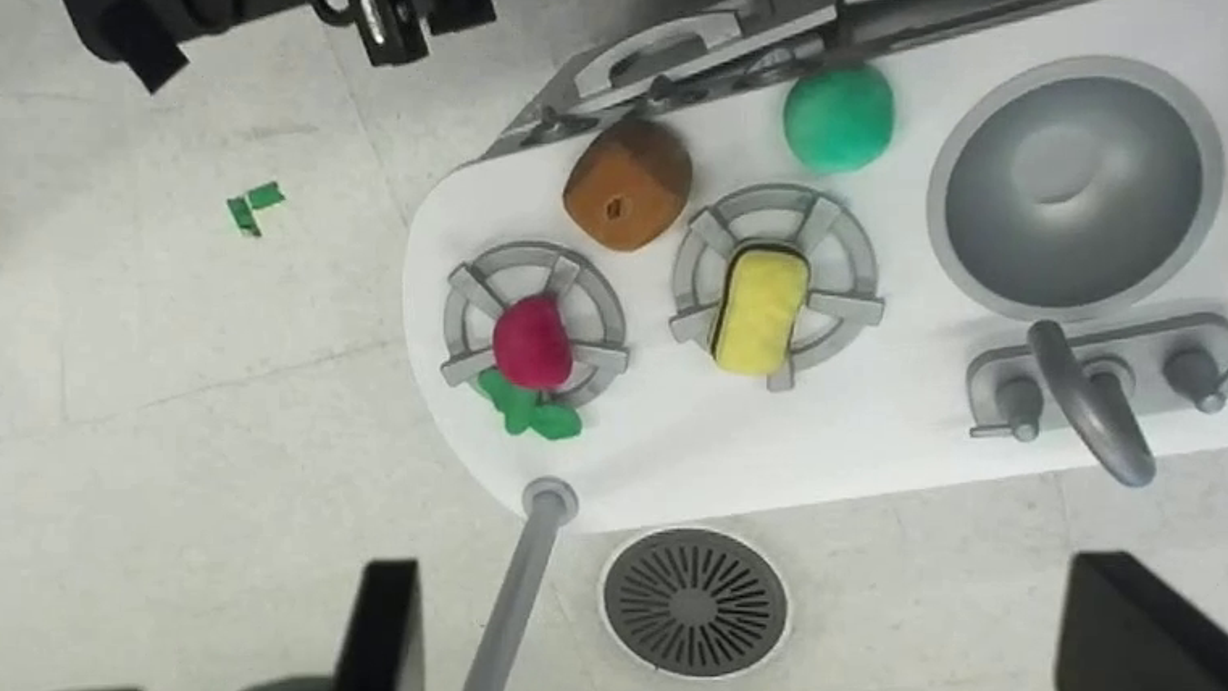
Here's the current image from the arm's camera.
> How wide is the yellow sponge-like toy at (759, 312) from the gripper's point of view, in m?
0.051m
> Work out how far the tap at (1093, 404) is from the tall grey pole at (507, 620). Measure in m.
0.405m
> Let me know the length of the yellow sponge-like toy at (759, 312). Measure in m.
0.083m
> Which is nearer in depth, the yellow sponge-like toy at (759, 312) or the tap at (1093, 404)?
The tap
